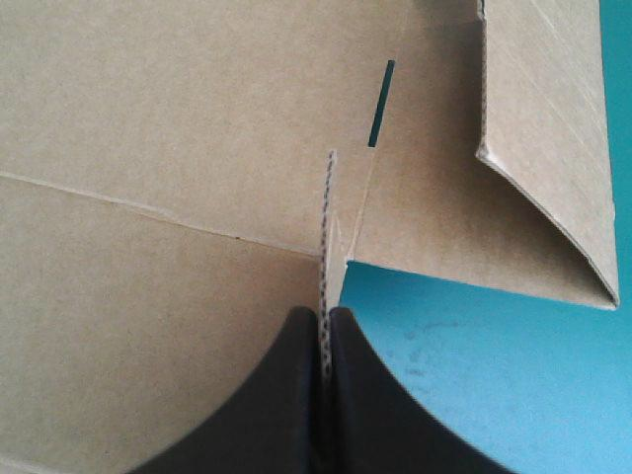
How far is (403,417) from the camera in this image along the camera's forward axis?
74 millimetres

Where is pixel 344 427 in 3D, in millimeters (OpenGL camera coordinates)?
(4, -31, -72)

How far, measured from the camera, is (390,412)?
0.07 m

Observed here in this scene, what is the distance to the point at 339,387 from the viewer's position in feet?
0.28

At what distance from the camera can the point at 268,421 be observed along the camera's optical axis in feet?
0.24

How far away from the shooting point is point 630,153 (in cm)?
31.7

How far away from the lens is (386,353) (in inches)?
9.91

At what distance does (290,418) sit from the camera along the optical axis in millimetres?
73

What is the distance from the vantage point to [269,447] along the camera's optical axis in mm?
64

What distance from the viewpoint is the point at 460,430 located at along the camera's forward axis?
246mm
